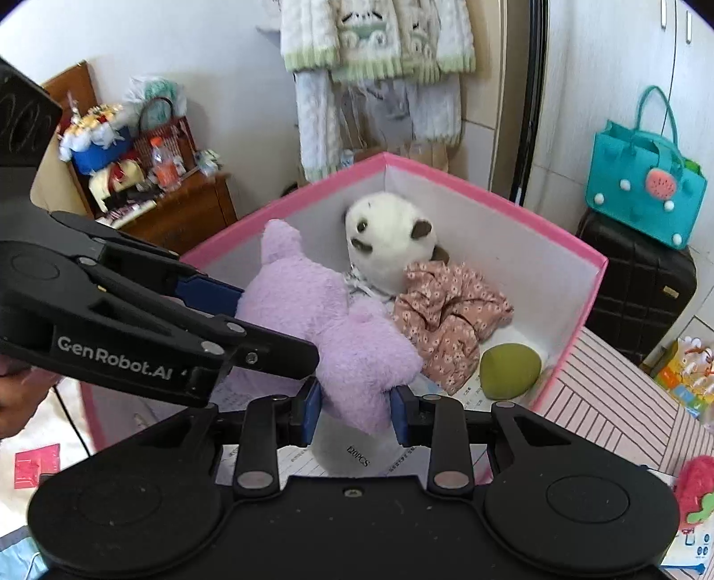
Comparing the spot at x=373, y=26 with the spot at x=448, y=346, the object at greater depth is the spot at x=373, y=26.
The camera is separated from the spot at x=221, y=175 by 0.89 metres.
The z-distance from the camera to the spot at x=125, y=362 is 0.07 metres.
